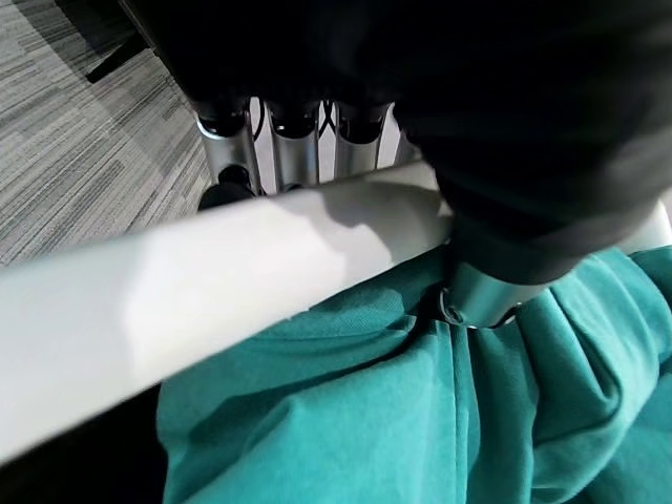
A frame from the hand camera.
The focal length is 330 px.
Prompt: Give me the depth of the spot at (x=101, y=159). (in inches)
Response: 34.7 in

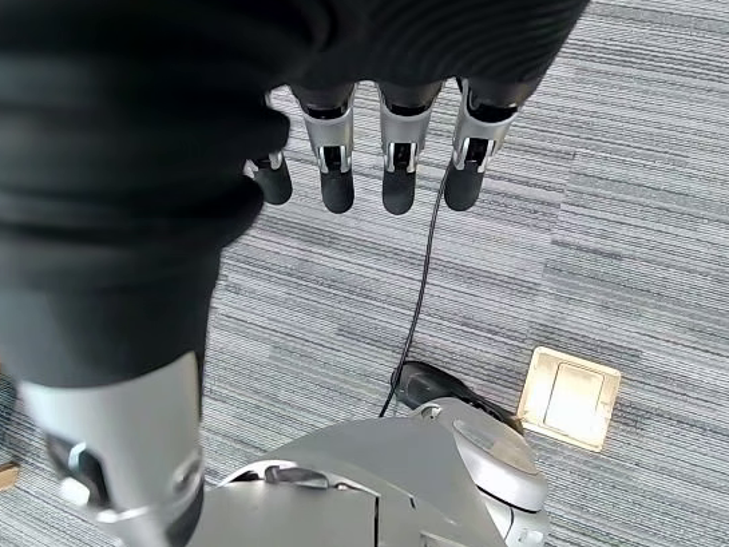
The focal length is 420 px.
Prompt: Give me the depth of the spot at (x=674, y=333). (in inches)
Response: 22.4 in

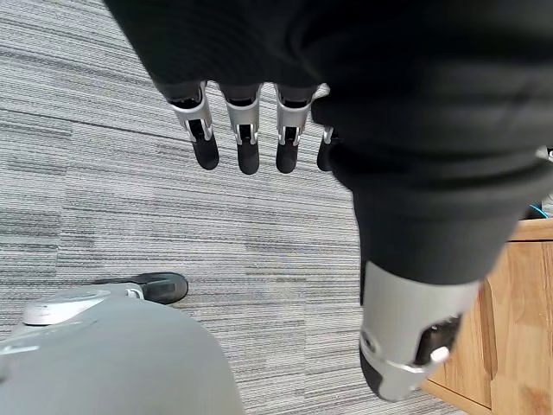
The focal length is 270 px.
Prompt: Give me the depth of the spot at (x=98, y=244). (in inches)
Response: 20.9 in

